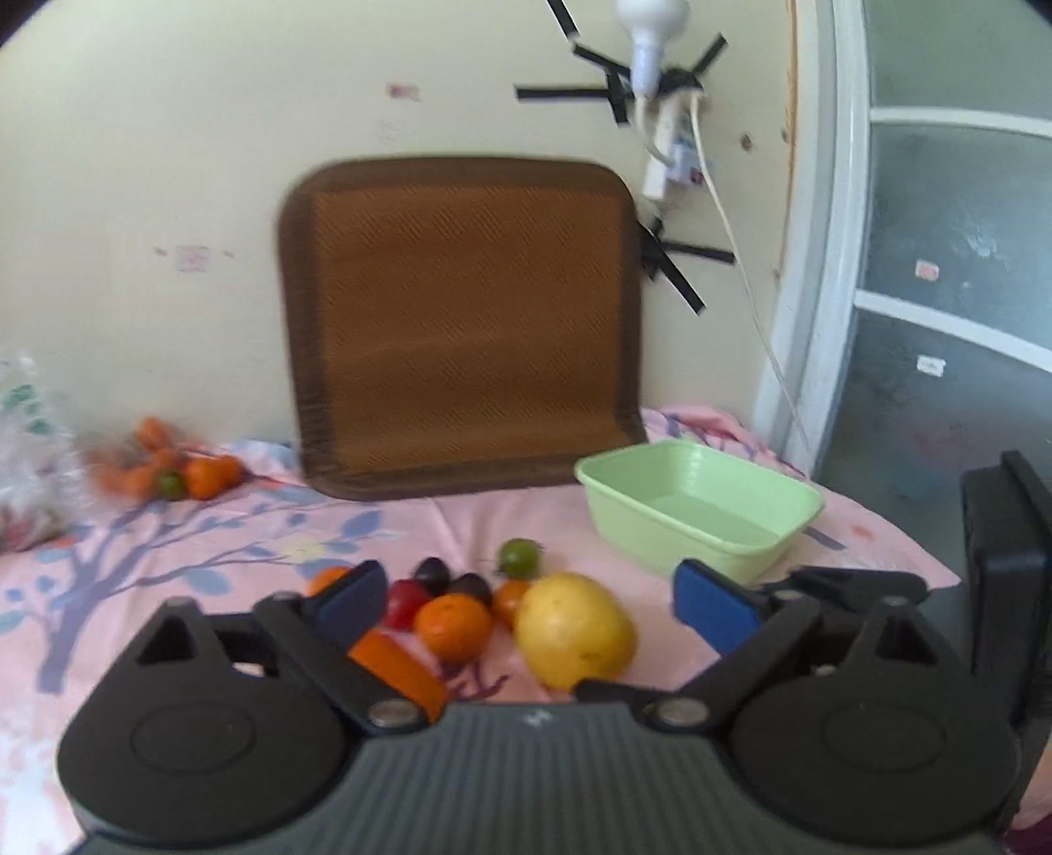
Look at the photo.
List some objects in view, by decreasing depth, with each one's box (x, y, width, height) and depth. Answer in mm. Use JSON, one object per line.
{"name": "brown woven board", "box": [279, 158, 366, 343], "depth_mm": 481}
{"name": "light green plastic basin", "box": [575, 440, 249, 144], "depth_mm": 457}
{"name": "orange carrot", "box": [135, 417, 38, 34], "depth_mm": 373}
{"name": "orange carrot", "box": [150, 447, 33, 25], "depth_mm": 372}
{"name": "green lime", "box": [156, 471, 31, 31], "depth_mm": 351}
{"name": "orange carrot", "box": [124, 464, 34, 39], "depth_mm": 336}
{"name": "green lime", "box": [497, 538, 45, 41], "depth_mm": 318}
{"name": "red fruit", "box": [383, 579, 48, 52], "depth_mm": 256}
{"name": "yellow round fruit", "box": [515, 573, 122, 118], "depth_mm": 212}

